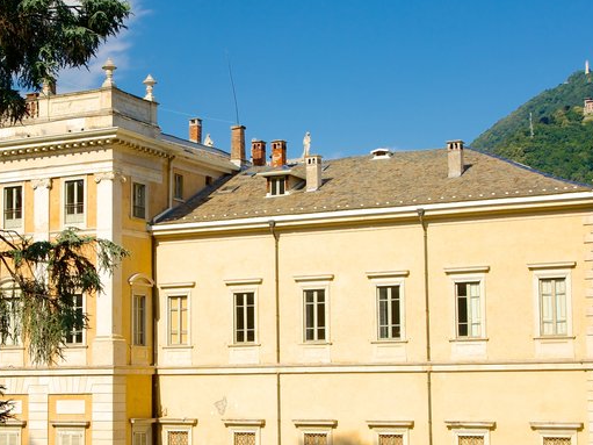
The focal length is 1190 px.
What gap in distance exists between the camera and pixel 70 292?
23605 mm

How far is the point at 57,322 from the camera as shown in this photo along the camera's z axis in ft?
75.9

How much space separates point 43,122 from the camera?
3709 centimetres

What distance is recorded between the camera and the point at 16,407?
36.5 meters

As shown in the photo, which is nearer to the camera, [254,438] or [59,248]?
[59,248]

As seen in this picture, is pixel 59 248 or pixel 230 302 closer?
pixel 59 248

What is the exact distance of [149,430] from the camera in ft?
121

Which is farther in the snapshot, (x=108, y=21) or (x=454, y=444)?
(x=454, y=444)

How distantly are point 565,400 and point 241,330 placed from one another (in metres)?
9.87

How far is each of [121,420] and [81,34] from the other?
15497mm

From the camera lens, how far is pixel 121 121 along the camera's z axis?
3647 cm

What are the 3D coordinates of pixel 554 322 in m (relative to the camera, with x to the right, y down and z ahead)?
(6.85, 2.67, 32.56)

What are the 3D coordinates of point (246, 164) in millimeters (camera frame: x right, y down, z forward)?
(-1927, -2237, 46106)

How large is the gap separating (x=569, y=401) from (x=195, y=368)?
11320mm

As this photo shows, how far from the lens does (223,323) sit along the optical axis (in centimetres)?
3663

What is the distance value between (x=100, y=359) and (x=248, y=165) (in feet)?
42.7

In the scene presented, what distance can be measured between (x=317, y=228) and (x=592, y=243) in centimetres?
788

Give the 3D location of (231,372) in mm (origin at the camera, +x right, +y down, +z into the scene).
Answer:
(-1966, 4539, 36088)

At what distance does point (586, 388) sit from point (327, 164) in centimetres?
1213

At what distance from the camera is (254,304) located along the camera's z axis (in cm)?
3629

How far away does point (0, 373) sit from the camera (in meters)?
36.7
